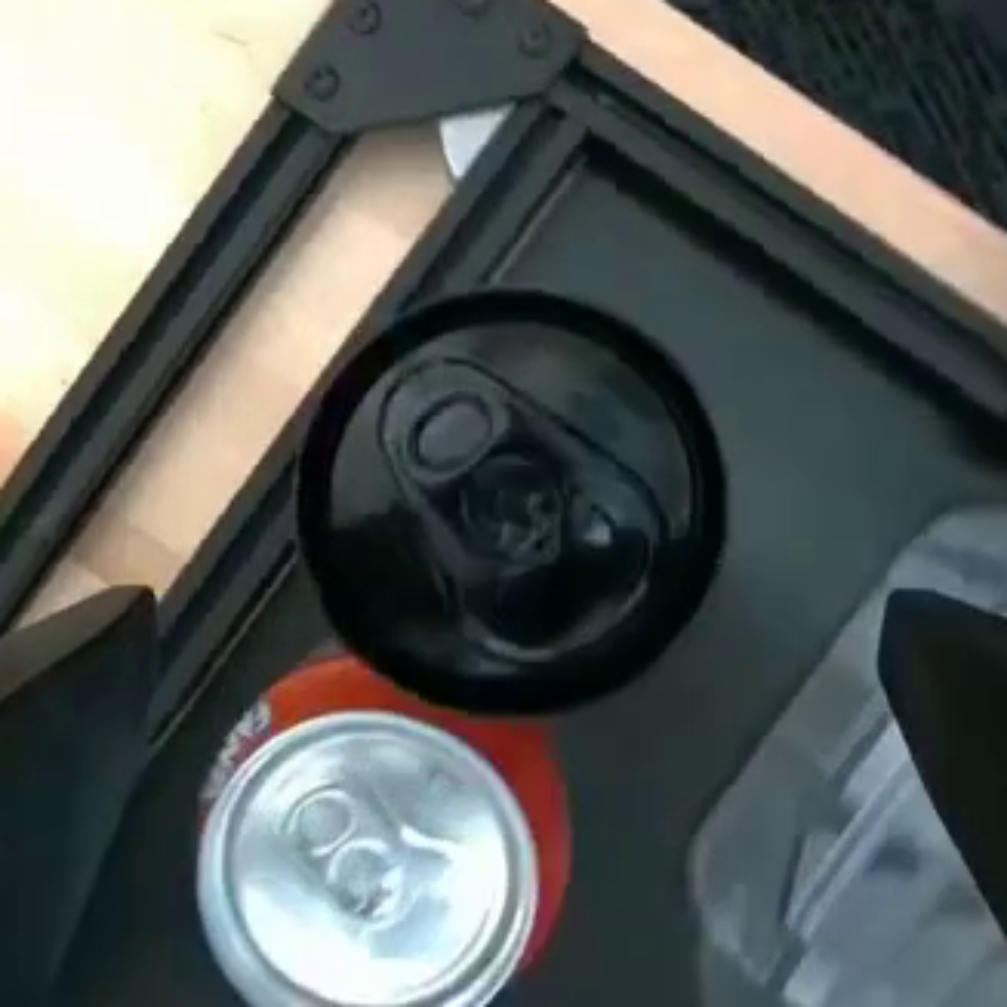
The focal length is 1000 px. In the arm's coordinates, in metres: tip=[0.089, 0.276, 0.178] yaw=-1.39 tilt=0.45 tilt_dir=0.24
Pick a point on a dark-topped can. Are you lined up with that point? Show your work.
Dark-topped can: pixel (512, 509)
Going straight down, the gripper lands at: (511, 625)
Offset right in the picture: about 0.001 m
Offset up in the picture: about 0.014 m
Picture right, in the arm's axes = (cos(yaw), sin(yaw)) = (cos(-1.39), sin(-1.39)) = (0.180, -0.984)
Picture up, in the arm's axes = (-sin(yaw), cos(yaw)) = (0.984, 0.180)
Move = offset right * picture right + offset up * picture up = 0.001 * (0.180, -0.984) + 0.014 * (0.984, 0.180) = (0.014, 0.002) m
New position = tip + move = (0.089, 0.276) + (0.014, 0.002) = (0.103, 0.278) m
Distance to move = sqrt(0.014^2 + 0.002^2) = 0.014 m
Lined up (within 0.02 m)? 0.014 < 0.02, so yes
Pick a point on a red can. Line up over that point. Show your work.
Red can: pixel (355, 842)
Going straight down, the gripper lands at: (511, 625)
Offset right in the picture: about -0.023 m
Offset up in the picture: about -0.037 m
Picture right, in the arm's axes = (cos(yaw), sin(yaw)) = (cos(-1.39), sin(-1.39)) = (0.180, -0.984)
Picture up, in the arm's axes = (-sin(yaw), cos(yaw)) = (0.984, 0.180)
Move = offset right * picture right + offset up * picture up = -0.023 * (0.180, -0.984) + (-0.037) * (0.984, 0.180) = (-0.041, 0.016) m
New position = tip + move = (0.089, 0.276) + (-0.041, 0.016) = (0.048, 0.292) m
Distance to move = sqrt((-0.041)^2 + 0.016^2) = 0.044 m
Lined up before moving (within 0.02 m)? 0.044 >= 0.02, so no
